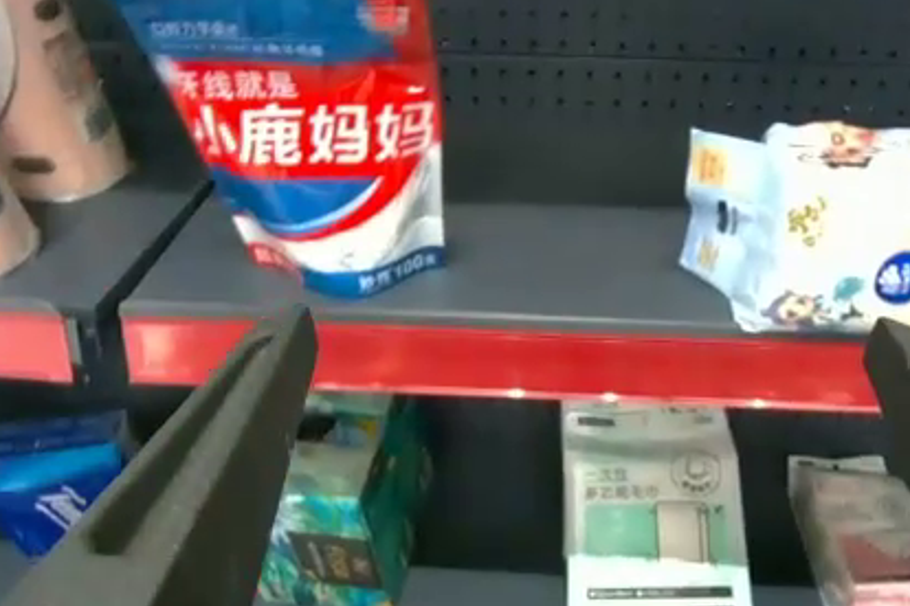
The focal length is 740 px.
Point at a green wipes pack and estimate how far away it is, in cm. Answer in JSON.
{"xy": [658, 556], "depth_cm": 70.9}
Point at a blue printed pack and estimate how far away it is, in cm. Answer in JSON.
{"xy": [286, 45], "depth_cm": 36.8}
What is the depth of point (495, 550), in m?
0.807
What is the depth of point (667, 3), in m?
0.607
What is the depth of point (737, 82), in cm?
63.9
